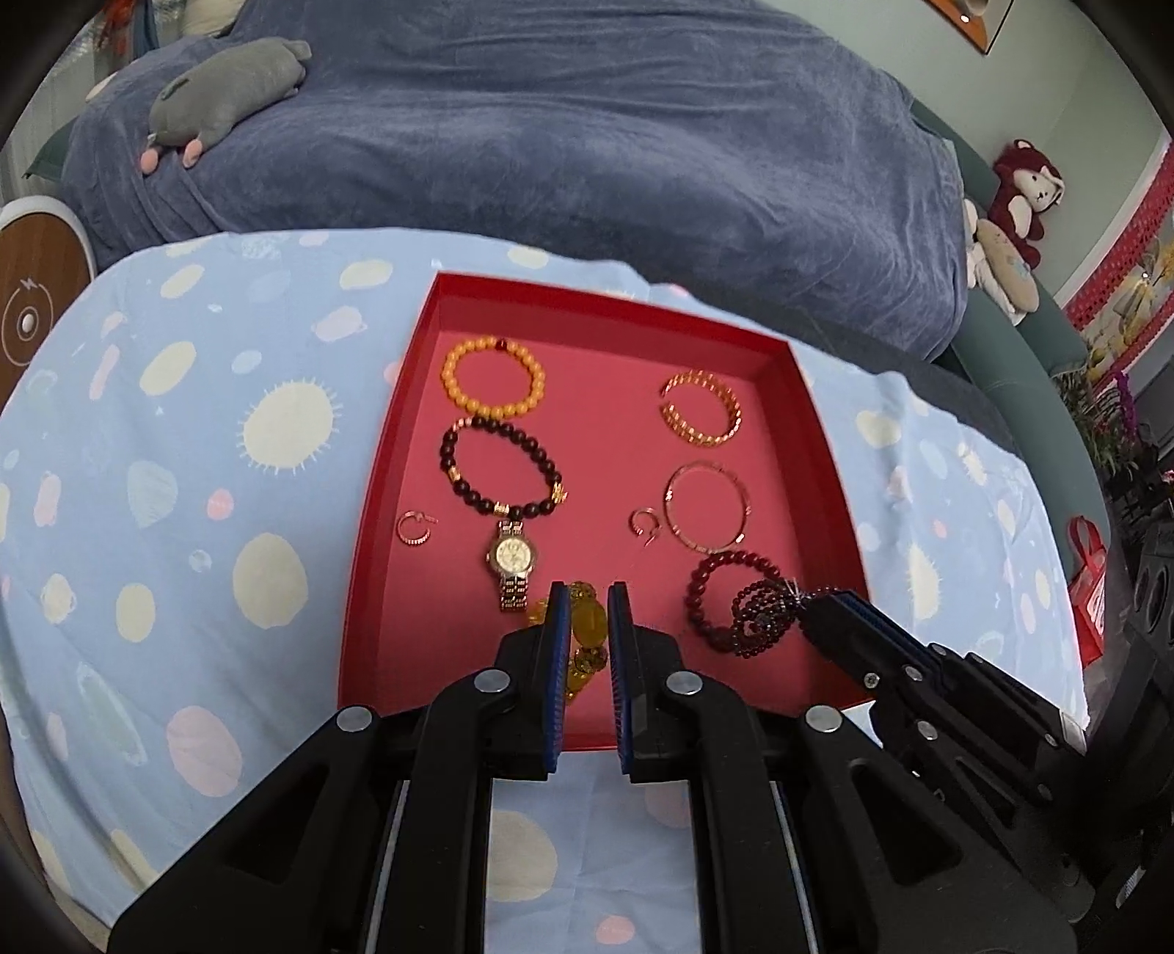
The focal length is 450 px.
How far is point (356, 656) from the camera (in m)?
0.147
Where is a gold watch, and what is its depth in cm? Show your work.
Pixel: (511, 558)
Edges: (489, 566), (533, 566)
Apparent span = 533 − 489 = 44 px
Actual span ≈ 2.0 cm
Depth = focal length × actual span ÷ apparent span = 450 × 2.0 ÷ 44 = 20.5 cm
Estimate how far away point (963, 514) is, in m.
0.332
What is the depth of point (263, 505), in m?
0.193
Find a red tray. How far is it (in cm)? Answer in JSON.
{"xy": [425, 621], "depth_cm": 19.0}
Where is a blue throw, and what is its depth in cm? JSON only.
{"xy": [715, 140], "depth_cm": 79.5}
